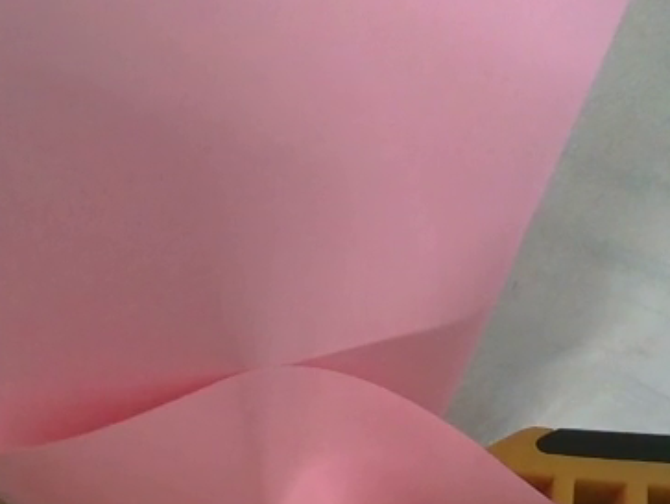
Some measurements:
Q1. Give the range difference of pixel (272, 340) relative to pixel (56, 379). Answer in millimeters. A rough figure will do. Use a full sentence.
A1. In this image, pixel (272, 340) is behind pixel (56, 379) by roughly 23 millimetres.

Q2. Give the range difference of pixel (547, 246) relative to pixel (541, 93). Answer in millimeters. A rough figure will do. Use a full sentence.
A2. In this image, pixel (547, 246) is behind pixel (541, 93) by roughly 26 millimetres.

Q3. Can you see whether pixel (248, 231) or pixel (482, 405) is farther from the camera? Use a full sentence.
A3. Of the two, pixel (248, 231) and pixel (482, 405), the farther is pixel (482, 405).

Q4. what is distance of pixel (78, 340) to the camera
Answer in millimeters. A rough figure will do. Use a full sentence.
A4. The distance between the lens and pixel (78, 340) is 65 millimetres.

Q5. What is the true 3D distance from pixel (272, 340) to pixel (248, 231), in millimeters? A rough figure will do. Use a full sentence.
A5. The distance separating pixel (272, 340) and pixel (248, 231) is roughly 16 millimetres.

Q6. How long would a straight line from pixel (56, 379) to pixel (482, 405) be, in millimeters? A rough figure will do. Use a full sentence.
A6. The distance separating pixel (56, 379) and pixel (482, 405) is roughly 105 millimetres.

